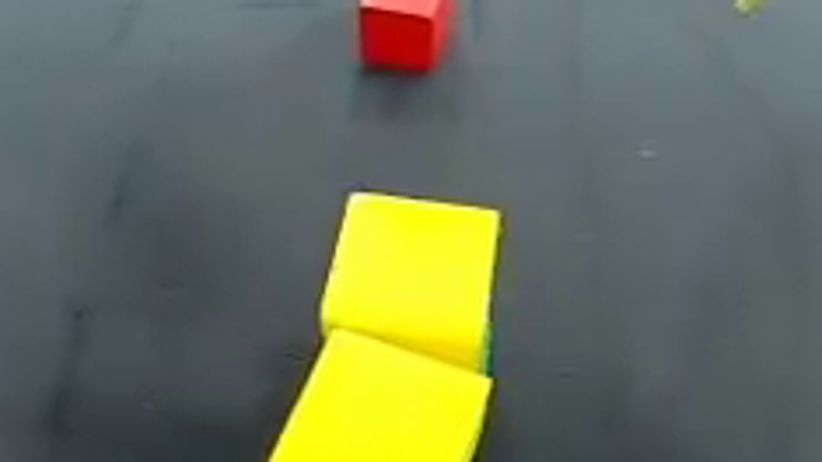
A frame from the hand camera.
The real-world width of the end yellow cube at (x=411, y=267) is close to 3cm.
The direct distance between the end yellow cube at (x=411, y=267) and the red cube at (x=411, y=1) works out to 17cm.
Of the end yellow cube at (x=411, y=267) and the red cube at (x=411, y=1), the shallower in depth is the end yellow cube.
